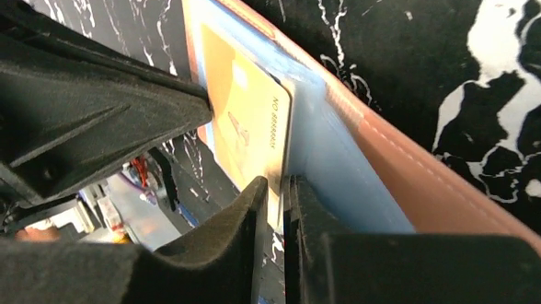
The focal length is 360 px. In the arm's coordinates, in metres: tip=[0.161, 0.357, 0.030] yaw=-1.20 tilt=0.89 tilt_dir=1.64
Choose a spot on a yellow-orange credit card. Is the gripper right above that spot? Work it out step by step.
Yellow-orange credit card: at (250, 104)
Spot straight below the gripper: (278, 180)
Error right in the image ≈ -0.016 m
Error up in the image ≈ 0.029 m
Image right, in the arm's axes = (cos(yaw), sin(yaw)) = (cos(-1.20), sin(-1.20)) = (0.362, -0.932)
Image up, in the arm's axes = (-sin(yaw), cos(yaw)) = (0.932, 0.362)
Move = error right · image right + error up · image up = -0.016 · (0.362, -0.932) + 0.029 · (0.932, 0.362) = (0.021, 0.025) m
New position = tip + move = (0.161, 0.357) + (0.021, 0.025) = (0.182, 0.382) m
Distance to move = √(0.021² + 0.025²) = 0.033 m
Lined up (within 0.02 m)? 0.033 ≥ 0.02, so no
